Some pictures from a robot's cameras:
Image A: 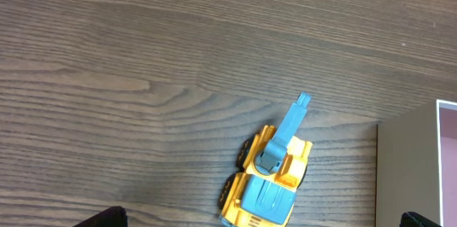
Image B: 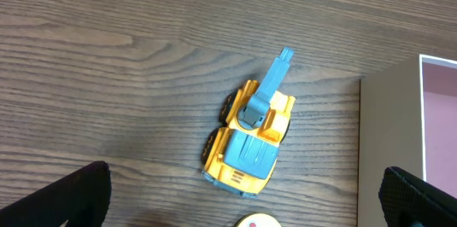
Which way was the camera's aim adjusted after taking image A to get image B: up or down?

down

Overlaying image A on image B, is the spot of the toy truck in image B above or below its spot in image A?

above

